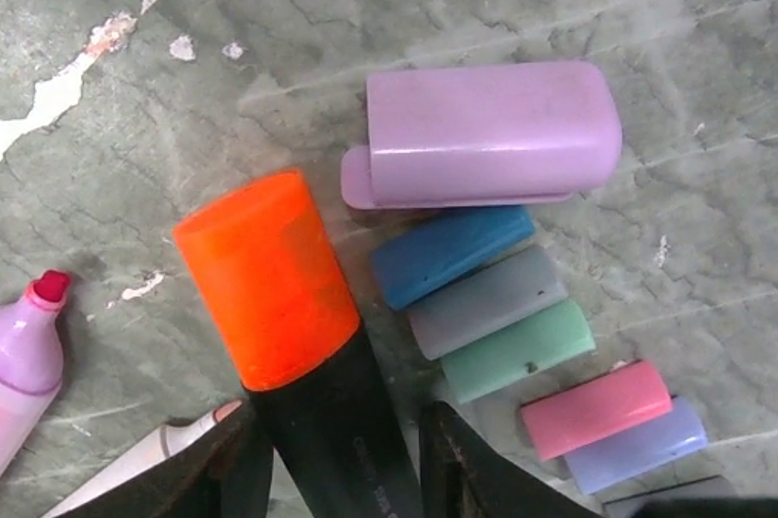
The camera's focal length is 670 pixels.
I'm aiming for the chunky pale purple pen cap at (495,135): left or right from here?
right
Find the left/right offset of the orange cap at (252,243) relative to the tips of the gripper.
left 1.4 centimeters
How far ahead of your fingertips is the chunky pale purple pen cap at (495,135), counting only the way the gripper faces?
roughly 0.6 centimeters
